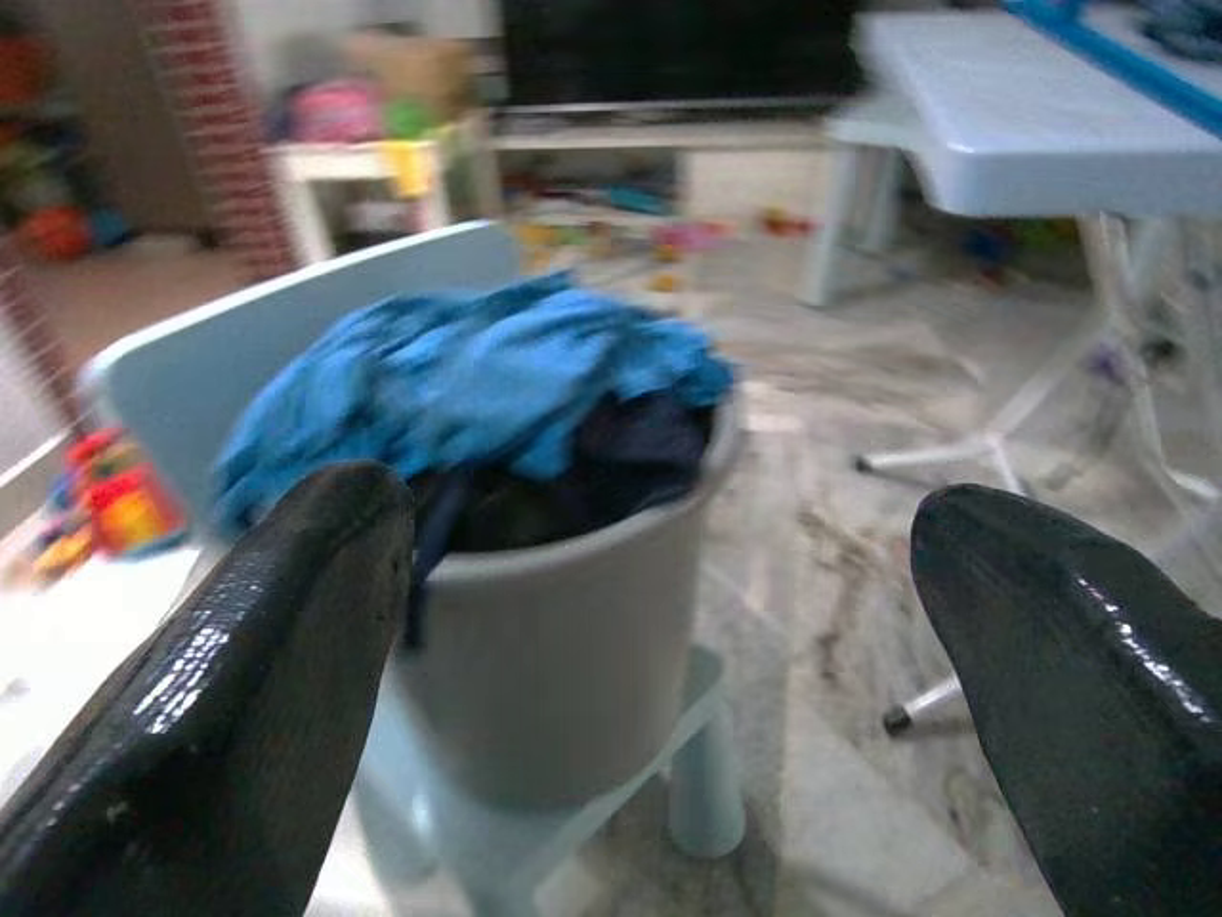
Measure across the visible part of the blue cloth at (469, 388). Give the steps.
Real span ≈ 29.9 cm
Opposite edges: (236, 427), (708, 349)
Span in pixels = √((708 - 236)² + (427 - 349)²) = 478 px
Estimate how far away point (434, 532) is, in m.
0.413
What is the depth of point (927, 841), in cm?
87.4
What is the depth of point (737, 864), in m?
0.861
